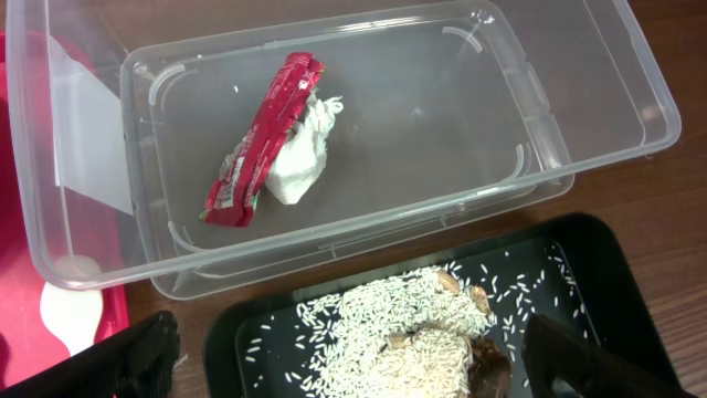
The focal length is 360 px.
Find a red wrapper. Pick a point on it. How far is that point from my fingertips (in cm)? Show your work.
Where the fingertips would meet: pixel (349, 329), depth: about 9.5 cm
Red wrapper: pixel (244, 171), depth: about 21.1 cm
Ahead = object depth - fingertip depth = 21.1 - 9.5 = 11.6 cm
Right of the fingertips: about -6.2 cm
Down from the fingertips: about -5.0 cm
Distance = sqrt(ahead^2 + right^2 + down^2) = sqrt(11.6^2 + (-6.2)^2 + (-5.0)^2) = 14.1 cm
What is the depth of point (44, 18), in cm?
17.1
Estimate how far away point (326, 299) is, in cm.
23.8
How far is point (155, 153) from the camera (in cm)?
24.8
